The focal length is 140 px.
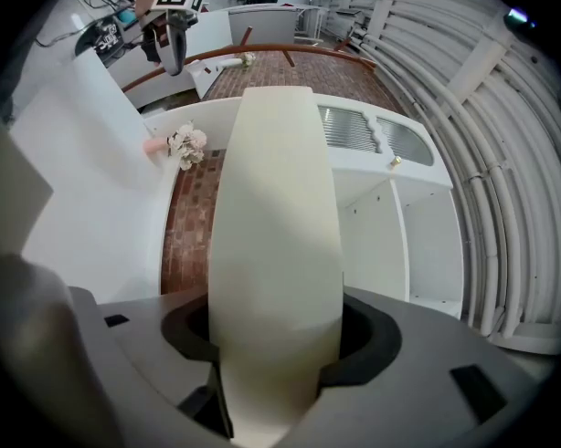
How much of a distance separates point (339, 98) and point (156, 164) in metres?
0.80

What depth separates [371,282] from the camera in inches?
13.60

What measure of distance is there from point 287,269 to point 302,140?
0.08m

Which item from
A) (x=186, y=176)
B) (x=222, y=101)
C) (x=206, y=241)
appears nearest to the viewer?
(x=222, y=101)

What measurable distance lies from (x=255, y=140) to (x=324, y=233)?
0.249ft

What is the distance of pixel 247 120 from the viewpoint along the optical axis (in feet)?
0.30

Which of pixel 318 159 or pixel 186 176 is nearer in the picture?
pixel 318 159

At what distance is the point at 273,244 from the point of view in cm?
6.9

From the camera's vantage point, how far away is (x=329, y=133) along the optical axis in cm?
29.1

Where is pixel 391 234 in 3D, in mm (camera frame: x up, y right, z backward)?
(-26, 266, -280)

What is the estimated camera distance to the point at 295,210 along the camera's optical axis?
0.07 m

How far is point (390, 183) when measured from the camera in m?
0.28

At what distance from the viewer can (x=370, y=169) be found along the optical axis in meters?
0.26

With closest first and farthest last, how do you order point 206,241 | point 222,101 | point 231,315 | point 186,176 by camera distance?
point 231,315
point 222,101
point 206,241
point 186,176

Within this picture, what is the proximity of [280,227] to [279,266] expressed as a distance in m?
0.02

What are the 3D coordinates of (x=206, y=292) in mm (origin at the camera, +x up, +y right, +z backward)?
(-44, -47, -77)

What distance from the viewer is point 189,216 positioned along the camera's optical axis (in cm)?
55.7

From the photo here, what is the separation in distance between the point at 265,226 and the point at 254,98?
4.63 inches

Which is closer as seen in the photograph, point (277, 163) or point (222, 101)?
point (277, 163)

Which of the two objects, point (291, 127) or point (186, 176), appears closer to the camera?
point (291, 127)

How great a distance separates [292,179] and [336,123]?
0.36 meters

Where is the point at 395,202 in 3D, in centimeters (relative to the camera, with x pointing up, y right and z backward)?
(4.9, 26.7, -26.5)

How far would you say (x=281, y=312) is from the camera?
61mm
